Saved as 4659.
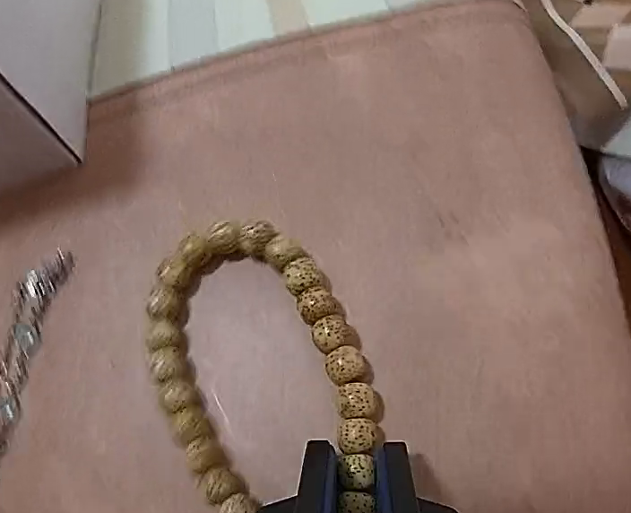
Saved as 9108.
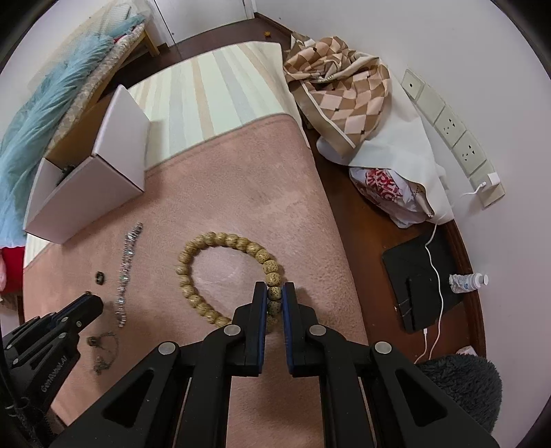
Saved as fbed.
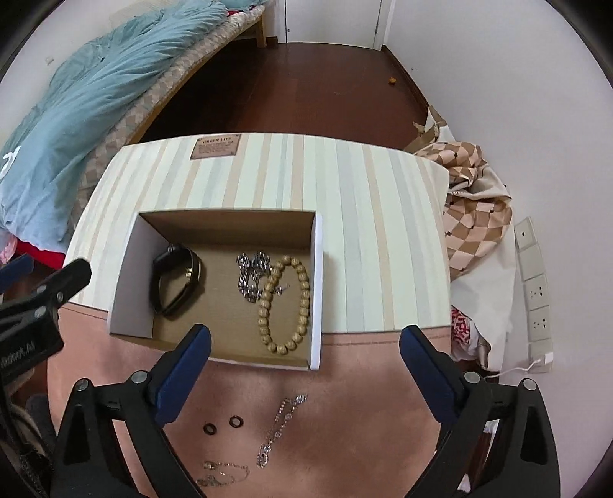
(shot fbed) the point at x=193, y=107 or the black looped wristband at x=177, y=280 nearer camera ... The black looped wristband at x=177, y=280
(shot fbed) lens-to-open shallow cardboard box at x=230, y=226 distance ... 20.8cm
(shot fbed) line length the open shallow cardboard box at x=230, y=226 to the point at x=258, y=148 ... 15.7cm
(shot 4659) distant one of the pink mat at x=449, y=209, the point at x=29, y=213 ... The point at x=29, y=213
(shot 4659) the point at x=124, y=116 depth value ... 17.8cm
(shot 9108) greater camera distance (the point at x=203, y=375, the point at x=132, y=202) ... The point at x=132, y=202
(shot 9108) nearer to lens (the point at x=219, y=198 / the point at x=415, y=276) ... The point at x=219, y=198
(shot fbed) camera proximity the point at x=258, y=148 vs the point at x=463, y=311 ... The point at x=258, y=148
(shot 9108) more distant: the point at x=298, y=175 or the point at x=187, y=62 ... The point at x=187, y=62
